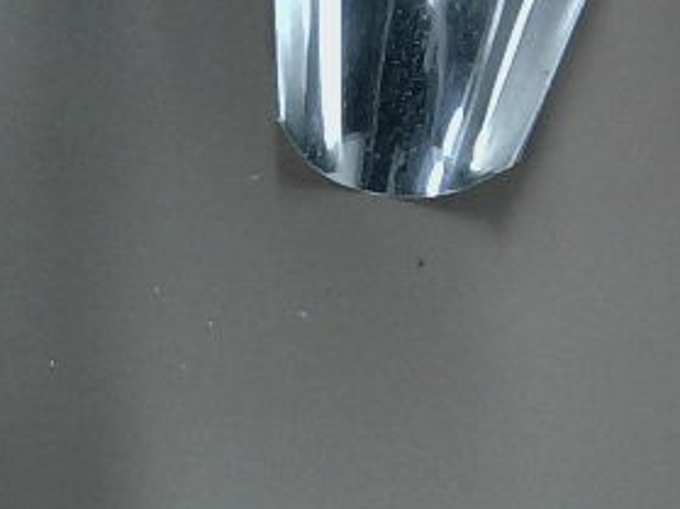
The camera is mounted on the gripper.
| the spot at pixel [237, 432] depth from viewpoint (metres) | 0.33 |
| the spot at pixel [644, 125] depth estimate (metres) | 0.34 |
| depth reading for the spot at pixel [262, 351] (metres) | 0.33 |
